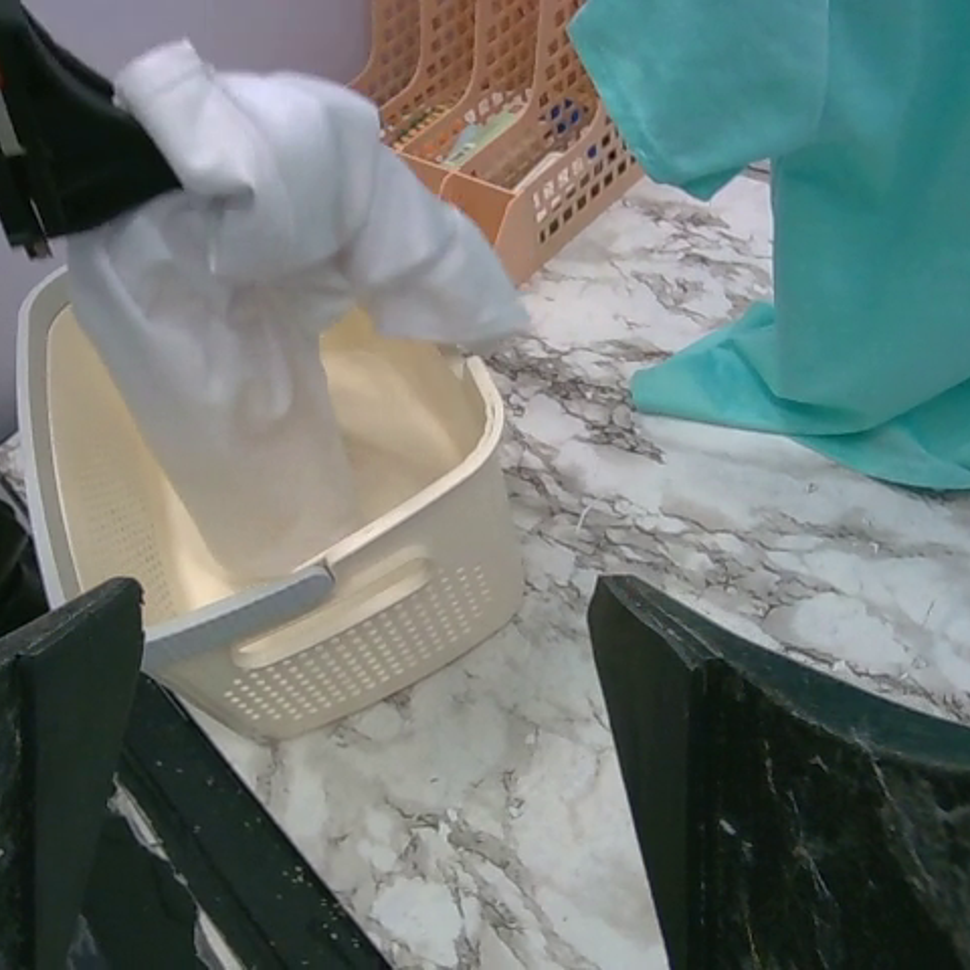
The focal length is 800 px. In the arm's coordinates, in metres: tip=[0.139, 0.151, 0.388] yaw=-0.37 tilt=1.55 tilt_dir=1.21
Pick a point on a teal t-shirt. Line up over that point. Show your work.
Teal t-shirt: pixel (896, 112)
Going straight down, the gripper lands at: (564, 926)
Gap right in the image ≈ 0.231 m
Gap up in the image ≈ 0.303 m
Image right, in the arm's axes = (cos(yaw), sin(yaw)) = (cos(-0.37), sin(-0.37)) = (0.932, -0.362)
Image up, in the arm's axes = (-sin(yaw), cos(yaw)) = (0.362, 0.932)
Move = gap right × image right + gap up × image up = 0.231 × (0.932, -0.362) + 0.303 × (0.362, 0.932) = (0.325, 0.199) m
Goal = tip + move = (0.139, 0.151) + (0.325, 0.199) = (0.464, 0.350) m
Length of the move = √(0.325² + 0.199²) = 0.381 m
Lined up before moving (within 0.02 m)? 0.381 ≥ 0.02, so no
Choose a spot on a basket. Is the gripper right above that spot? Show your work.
Basket: pixel (429, 574)
Going straight down, the gripper lands at: (564, 926)
Gap right in the image ≈ -0.040 m
Gap up in the image ≈ 0.158 m
Image right, in the arm's axes = (cos(yaw), sin(yaw)) = (cos(-0.37), sin(-0.37)) = (0.932, -0.362)
Image up, in the arm's axes = (-sin(yaw), cos(yaw)) = (0.362, 0.932)
Move = gap right × image right + gap up × image up = -0.040 × (0.932, -0.362) + 0.158 × (0.362, 0.932) = (0.020, 0.162) m
Goal = tip + move = (0.139, 0.151) + (0.020, 0.162) = (0.159, 0.313) m
Length of the move = √(0.020² + 0.162²) = 0.163 m
Lined up (within 0.02 m)? 0.163 ≥ 0.02, so no
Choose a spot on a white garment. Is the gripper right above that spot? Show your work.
White garment: pixel (209, 292)
Going straight down, the gripper lands at: (564, 926)
Gap right in the image ≈ -0.101 m
Gap up in the image ≈ 0.219 m
Image right, in the arm's axes = (cos(yaw), sin(yaw)) = (cos(-0.37), sin(-0.37)) = (0.932, -0.362)
Image up, in the arm's axes = (-sin(yaw), cos(yaw)) = (0.362, 0.932)
Move = gap right × image right + gap up × image up = -0.101 × (0.932, -0.362) + 0.219 × (0.362, 0.932) = (-0.015, 0.241) m
Goal = tip + move = (0.139, 0.151) + (-0.015, 0.241) = (0.124, 0.392) m
Length of the move = √((-0.015)² + 0.241²) = 0.241 m
Lined up (within 0.02 m)? 0.241 ≥ 0.02, so no
